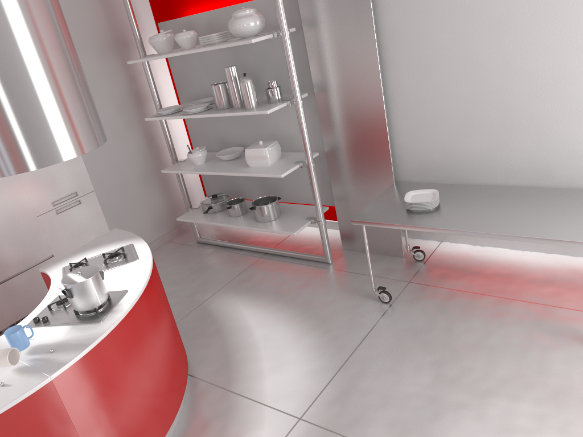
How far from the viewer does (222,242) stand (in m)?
5.15

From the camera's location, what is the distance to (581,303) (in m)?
3.25

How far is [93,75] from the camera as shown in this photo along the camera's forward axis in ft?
15.6

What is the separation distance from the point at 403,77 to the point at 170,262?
2.89 m

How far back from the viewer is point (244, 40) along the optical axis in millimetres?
3597

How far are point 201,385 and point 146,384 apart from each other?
0.66 m

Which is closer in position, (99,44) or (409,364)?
(409,364)

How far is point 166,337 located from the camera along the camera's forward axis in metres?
2.95

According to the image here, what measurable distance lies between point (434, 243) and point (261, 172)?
1615 mm

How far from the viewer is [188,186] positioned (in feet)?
19.0

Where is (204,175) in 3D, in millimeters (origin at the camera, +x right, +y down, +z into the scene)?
(-926, -459, 5386)

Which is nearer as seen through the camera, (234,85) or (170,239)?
(234,85)

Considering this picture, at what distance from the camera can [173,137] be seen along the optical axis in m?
5.57

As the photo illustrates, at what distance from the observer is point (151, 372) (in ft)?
8.91

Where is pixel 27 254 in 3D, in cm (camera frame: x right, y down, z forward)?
(-230, 31, 441)

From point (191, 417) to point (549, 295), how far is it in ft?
8.06

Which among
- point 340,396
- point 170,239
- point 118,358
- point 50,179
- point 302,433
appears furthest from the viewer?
point 170,239

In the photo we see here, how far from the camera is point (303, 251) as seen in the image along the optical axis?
4718mm

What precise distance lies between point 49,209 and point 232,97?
1.97 meters

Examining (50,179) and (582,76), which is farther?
(50,179)

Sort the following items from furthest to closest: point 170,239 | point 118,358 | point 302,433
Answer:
point 170,239 → point 302,433 → point 118,358

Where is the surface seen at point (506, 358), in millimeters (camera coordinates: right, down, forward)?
(1256, 814, 2942)

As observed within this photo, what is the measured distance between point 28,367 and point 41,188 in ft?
8.57
